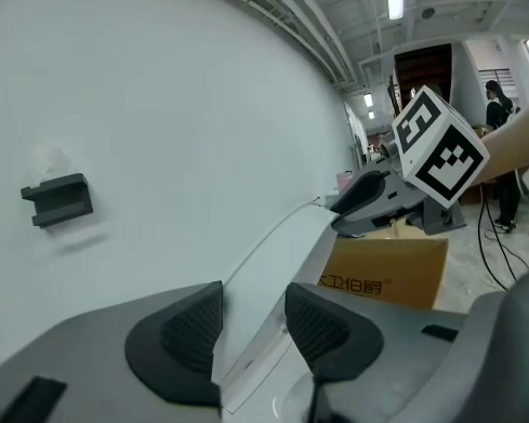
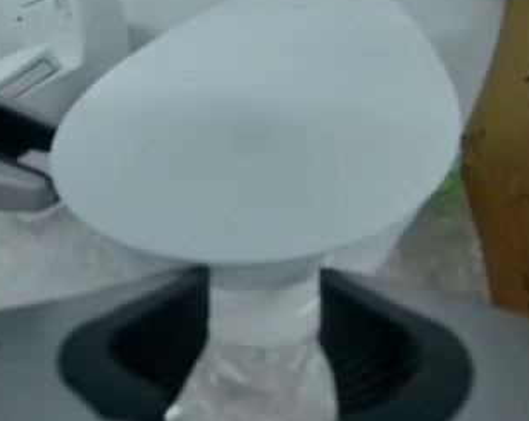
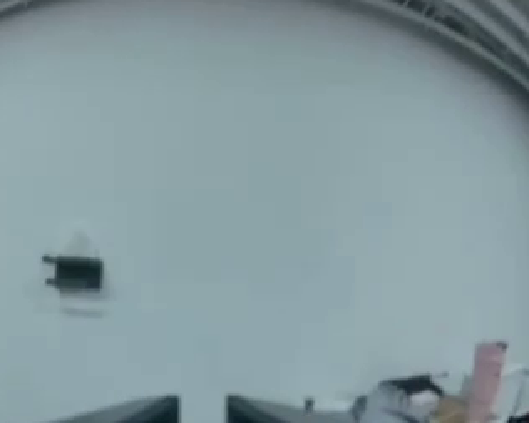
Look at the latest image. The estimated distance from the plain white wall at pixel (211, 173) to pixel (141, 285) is 0.444m.
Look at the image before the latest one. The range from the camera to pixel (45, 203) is 0.140m.
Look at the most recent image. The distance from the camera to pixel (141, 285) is 0.694m.
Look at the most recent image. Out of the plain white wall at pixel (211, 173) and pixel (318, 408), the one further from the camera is the plain white wall at pixel (211, 173).
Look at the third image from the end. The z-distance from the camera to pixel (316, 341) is 0.068m.
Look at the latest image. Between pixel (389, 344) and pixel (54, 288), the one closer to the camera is pixel (54, 288).
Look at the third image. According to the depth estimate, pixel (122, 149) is 0.804m from the camera.
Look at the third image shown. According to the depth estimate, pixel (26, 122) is 0.742m from the camera.
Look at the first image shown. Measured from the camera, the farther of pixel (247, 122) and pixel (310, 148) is pixel (310, 148).
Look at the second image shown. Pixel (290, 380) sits 0.480m from the camera.
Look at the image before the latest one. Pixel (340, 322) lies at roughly 0.098m from the camera.
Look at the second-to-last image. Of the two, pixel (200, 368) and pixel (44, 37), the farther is pixel (44, 37).
